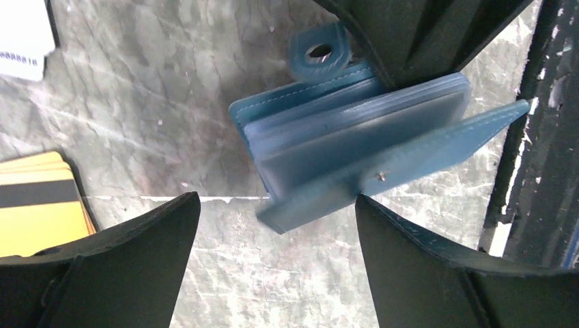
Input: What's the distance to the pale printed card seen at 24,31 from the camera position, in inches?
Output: Approx. 5.3 in.
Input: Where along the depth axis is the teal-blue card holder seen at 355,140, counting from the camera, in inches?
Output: Approx. 4.7 in.
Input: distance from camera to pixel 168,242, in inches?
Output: Approx. 4.4 in.
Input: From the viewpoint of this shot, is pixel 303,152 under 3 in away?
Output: Nope.
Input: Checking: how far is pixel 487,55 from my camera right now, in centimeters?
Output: Approx. 16.5 cm.
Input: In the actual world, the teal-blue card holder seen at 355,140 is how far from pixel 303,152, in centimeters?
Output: Approx. 2.1 cm.
